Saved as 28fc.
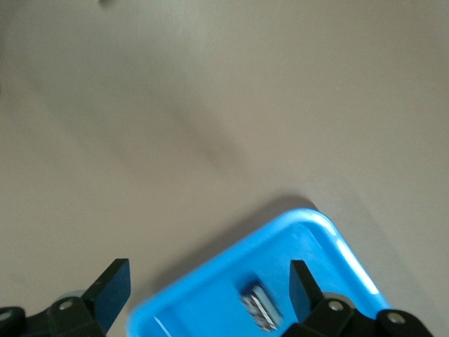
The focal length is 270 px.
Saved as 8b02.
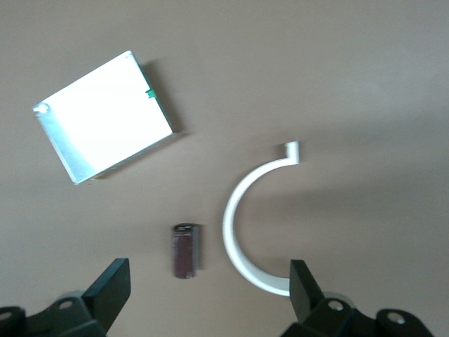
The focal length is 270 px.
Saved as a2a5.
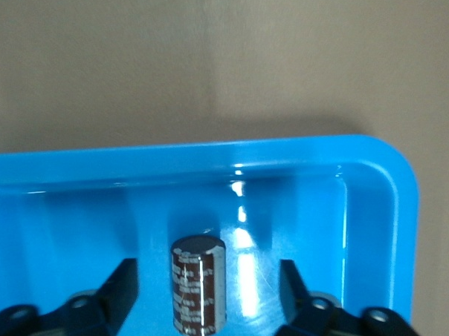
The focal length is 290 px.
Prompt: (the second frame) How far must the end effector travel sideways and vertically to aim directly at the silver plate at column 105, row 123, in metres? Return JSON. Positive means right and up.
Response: {"right_m": -0.124, "up_m": 0.103}

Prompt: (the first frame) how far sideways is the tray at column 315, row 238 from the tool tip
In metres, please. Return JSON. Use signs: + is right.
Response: {"right_m": 0.110}

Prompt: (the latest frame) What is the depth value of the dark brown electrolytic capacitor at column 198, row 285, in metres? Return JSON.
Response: {"value_m": 0.141}

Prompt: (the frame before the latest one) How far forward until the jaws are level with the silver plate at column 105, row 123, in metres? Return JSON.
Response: {"value_m": 0.145}

